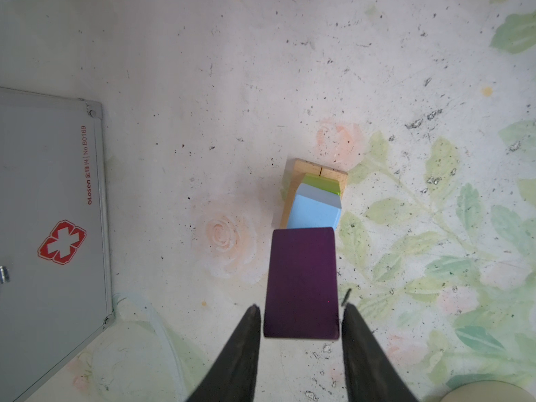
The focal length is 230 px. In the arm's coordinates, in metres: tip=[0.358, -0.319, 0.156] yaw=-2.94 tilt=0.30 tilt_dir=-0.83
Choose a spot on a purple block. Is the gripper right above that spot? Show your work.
Purple block: at (302, 283)
Where the gripper would land: (300, 322)
Offset right in the image: about 0.001 m
Offset up in the image: about 0.016 m
Image right, in the arm's axes = (cos(yaw), sin(yaw)) = (cos(-2.94), sin(-2.94)) = (-0.980, -0.200)
Image up, in the arm's axes = (-sin(yaw), cos(yaw)) = (0.200, -0.980)
Move = offset right * image right + offset up * image up = 0.001 * (-0.980, -0.200) + 0.016 * (0.200, -0.980) = (0.002, -0.016) m
New position = tip + move = (0.358, -0.319) + (0.002, -0.016) = (0.360, -0.335) m
Length of the move = sqrt(0.002^2 + (-0.016)^2) = 0.016 m
Lined up (within 0.02 m)? 0.016 < 0.02, so yes
